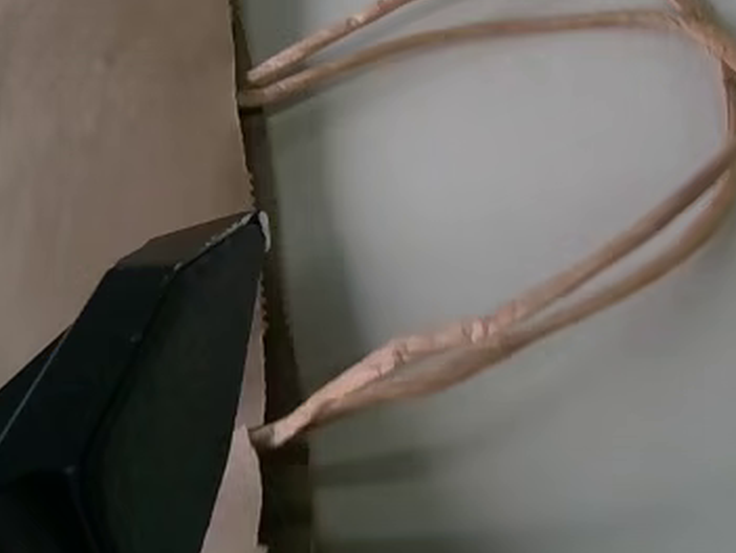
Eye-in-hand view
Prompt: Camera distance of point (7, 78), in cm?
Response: It's 17.6 centimetres away.

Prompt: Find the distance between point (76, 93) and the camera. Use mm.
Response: Somewhere near 168 millimetres.

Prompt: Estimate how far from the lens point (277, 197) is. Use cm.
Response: Depth: 15.2 centimetres.

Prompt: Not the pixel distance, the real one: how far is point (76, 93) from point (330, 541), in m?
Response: Just about 0.100 metres.

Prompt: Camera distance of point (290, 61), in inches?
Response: 6.1 inches or so.

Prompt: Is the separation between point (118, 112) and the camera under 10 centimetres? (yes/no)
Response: no

